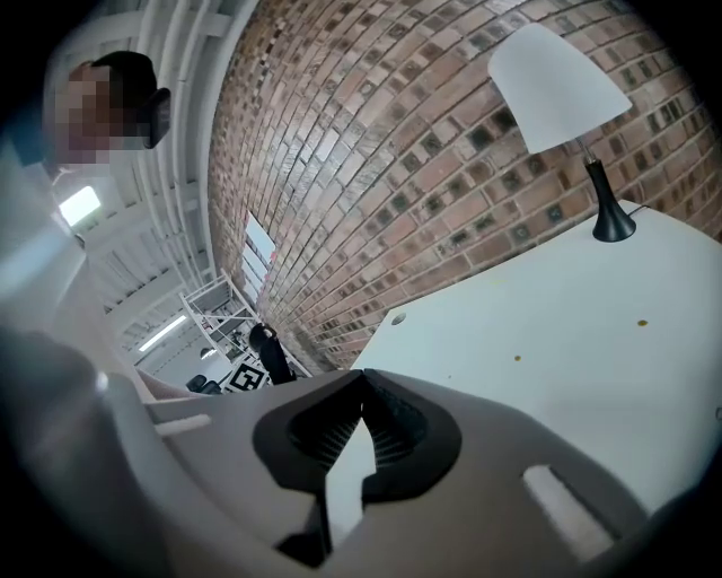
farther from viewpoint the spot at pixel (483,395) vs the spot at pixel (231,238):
spot at pixel (231,238)
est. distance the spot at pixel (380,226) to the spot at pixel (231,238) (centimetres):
140.9
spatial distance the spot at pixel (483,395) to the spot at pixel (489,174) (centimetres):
44.4
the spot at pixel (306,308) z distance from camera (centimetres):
108.8
